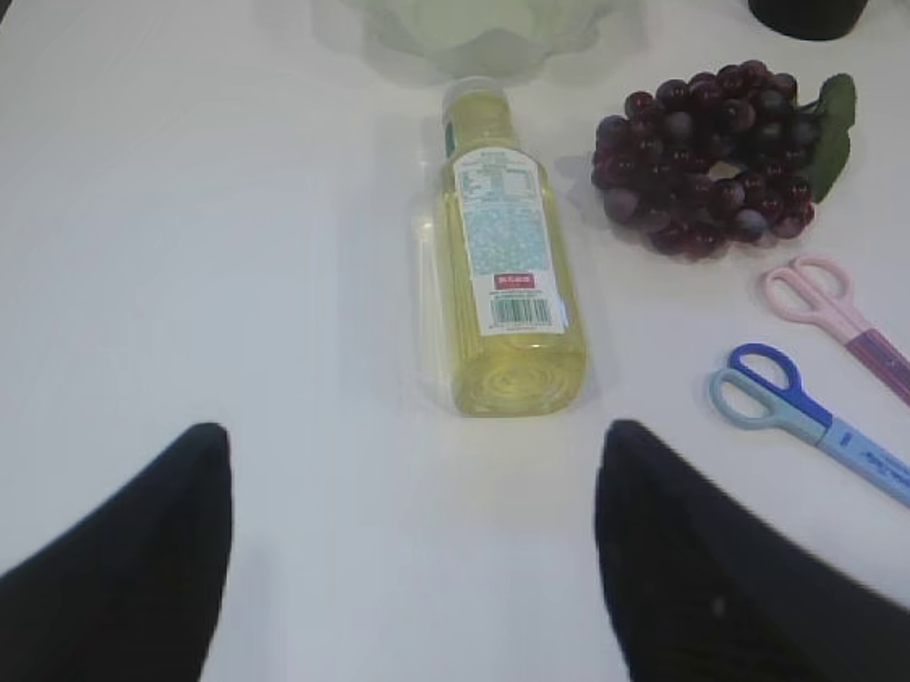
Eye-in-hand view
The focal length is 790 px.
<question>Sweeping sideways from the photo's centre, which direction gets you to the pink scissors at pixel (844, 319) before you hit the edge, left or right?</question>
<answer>right</answer>
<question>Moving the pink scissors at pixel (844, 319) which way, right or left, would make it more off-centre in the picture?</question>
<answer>right</answer>
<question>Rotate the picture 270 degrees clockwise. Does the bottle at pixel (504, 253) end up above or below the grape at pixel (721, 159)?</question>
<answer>below</answer>
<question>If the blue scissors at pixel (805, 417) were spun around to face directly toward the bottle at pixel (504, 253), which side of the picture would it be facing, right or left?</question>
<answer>left</answer>
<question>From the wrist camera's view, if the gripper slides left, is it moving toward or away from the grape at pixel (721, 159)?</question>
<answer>away from</answer>
